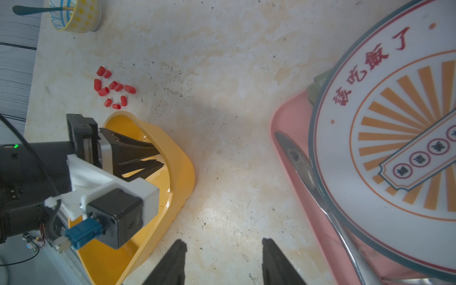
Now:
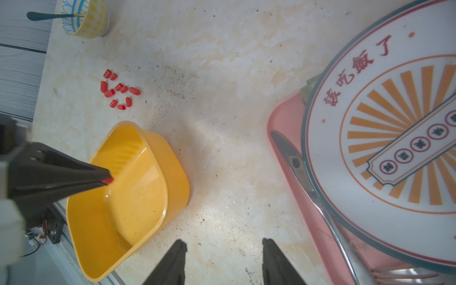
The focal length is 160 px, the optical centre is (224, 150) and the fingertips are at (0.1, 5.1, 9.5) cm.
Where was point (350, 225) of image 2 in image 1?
[359, 232]
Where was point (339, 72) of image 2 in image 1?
[350, 69]
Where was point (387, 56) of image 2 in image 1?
[404, 51]
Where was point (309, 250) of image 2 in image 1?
[316, 256]
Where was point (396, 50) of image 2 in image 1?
[414, 43]
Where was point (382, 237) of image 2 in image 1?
[393, 244]
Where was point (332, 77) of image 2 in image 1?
[343, 74]
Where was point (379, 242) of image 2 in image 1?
[389, 249]
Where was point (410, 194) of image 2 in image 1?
[425, 199]
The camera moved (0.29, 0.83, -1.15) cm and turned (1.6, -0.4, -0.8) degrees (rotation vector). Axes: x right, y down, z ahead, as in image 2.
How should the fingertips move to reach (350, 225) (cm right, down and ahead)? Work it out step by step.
Match in image 1: (359, 232)
Lens distortion: small
Corrected for the turn = (359, 232) rotated by (-1.6, 0.4, 0.8) degrees = (362, 240)
Shift in y = 240 - 225 = 15 px
Pixels from centre = 240 - 150 = 90 px
Depth = (focal length * move down - pixels from centre * move ahead) / shift = (160 * 0.83 - 90 * (-1.15)) / 15 = (132.8 - (-103.5)) / 15 = 236.3 / 15 = 15.8 cm
Right of the camera ~ 12.5 cm
Down from the camera ~ 6.9 cm
Offset = (right, down, depth) - fingertips = (12.5, 6.9, 15.8) - (0.1, 5.1, 9.5) = (12.4, 1.8, 6.3) cm
Would closing now pinch that exact spot? no
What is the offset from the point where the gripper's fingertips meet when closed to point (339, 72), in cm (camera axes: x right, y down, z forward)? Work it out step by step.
Match in image 1: (350, 69)
Lens distortion: small
Corrected for the turn = (350, 69) rotated by (-1.6, 0.4, 0.8) degrees = (351, 76)
Shift in x = 351 - 339 = 12 px
Pixels from centre = 351 - 224 = 127 px
Depth = (focal length * move right - pixels from centre * move ahead) / shift = (160 * 0.29 - 127 * (-1.15)) / 12 = (46.4 - (-146.05)) / 12 = 192.45 / 12 = 16.0 cm
Right of the camera ~ 11.5 cm
Down from the camera ~ -7.3 cm
Offset = (right, down, depth) - fingertips = (11.5, -7.3, 16.0) - (0.1, 5.1, 9.5) = (11.4, -12.4, 6.5) cm
Would closing now pinch that exact spot? no
